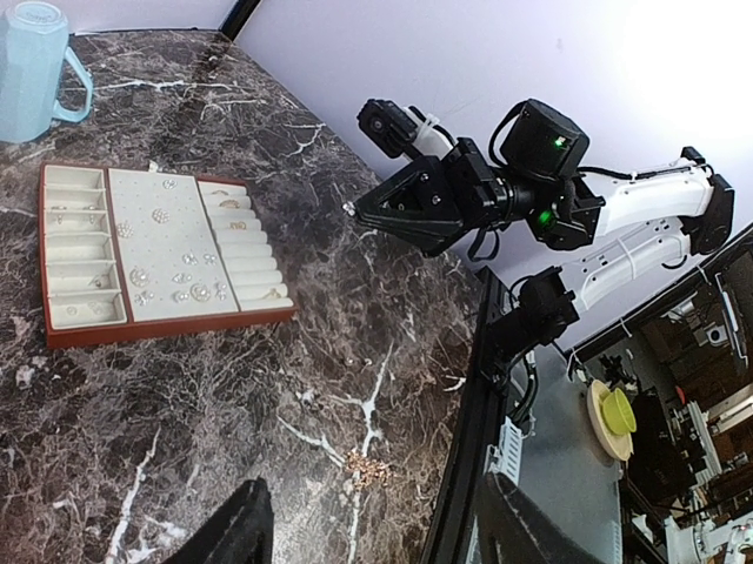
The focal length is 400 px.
The mixed jewelry located at <177, 280> lands on which side, right or left, if the image is flipped side-to-side? -> right
If this photo were flipped left-to-right, on which side would the tray located at <165, 333> appear, right or left? -> right
If you covered the half of the photo that does show the mixed jewelry located at <177, 280>, which half would stay visible, left or right? -> right
